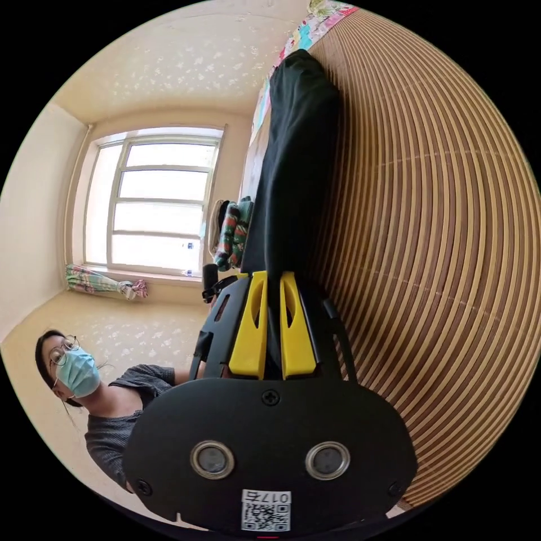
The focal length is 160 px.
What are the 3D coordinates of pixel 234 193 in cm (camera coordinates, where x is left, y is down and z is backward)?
(38.0, -88.5, -153.4)

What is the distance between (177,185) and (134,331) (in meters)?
1.656

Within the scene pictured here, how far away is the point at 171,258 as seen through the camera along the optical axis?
1.713m

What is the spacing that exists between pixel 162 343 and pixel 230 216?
3.864 feet

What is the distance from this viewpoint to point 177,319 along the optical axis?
1.429 metres

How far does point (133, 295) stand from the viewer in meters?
1.406

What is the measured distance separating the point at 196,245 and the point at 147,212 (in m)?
0.790

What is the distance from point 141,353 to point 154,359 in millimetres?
127

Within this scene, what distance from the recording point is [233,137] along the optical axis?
1328 millimetres

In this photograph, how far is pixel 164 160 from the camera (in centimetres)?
138.6

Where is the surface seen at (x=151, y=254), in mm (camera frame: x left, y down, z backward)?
(1477, -268, -1639)

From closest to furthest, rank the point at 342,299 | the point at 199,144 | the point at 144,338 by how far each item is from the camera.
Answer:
the point at 342,299 < the point at 144,338 < the point at 199,144

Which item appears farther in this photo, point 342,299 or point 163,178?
point 163,178

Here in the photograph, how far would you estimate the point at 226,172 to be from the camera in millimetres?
1445

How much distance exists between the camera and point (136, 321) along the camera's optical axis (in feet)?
3.888

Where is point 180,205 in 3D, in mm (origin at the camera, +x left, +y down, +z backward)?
(1067, -831, -1601)

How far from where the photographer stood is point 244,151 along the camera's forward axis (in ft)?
4.632

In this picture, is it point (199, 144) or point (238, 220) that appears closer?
point (238, 220)

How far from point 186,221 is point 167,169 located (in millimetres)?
739

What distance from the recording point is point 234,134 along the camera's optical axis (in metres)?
1.318

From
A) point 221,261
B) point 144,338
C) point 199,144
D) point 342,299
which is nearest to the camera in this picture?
point 342,299

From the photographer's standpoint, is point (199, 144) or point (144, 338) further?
point (199, 144)

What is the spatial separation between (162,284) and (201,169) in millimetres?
1436
